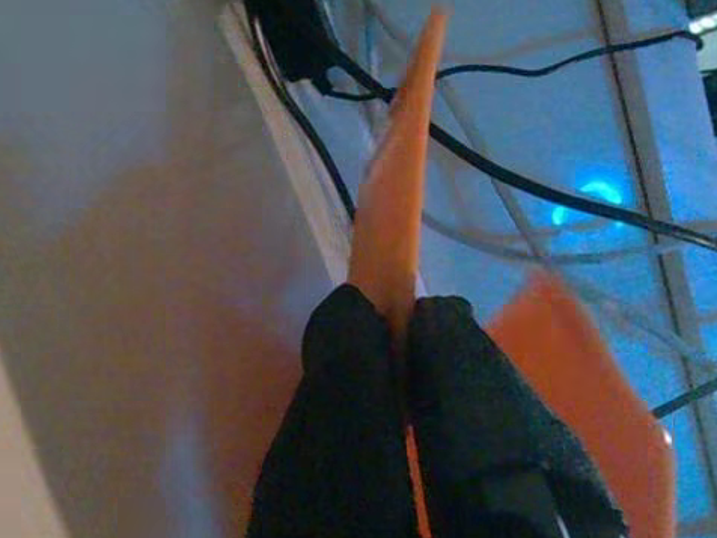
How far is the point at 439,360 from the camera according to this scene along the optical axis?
7.5cm

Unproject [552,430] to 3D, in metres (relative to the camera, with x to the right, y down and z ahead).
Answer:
(0.021, 0.018, 0.066)

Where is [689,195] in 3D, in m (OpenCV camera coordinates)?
(0.271, -0.061, 0.494)

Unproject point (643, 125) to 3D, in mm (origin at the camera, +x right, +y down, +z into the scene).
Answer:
(229, -115, 485)

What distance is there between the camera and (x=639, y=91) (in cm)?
47.8

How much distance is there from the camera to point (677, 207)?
495 mm

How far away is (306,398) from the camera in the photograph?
7.1 cm

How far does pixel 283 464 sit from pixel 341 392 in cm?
1.0

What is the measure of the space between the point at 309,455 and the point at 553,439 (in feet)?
0.09

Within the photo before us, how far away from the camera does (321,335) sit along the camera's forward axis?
0.263 feet

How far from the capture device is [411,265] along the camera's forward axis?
9.6cm

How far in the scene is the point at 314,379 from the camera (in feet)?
0.24

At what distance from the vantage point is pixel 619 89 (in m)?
0.48

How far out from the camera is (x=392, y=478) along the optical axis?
2.43 inches
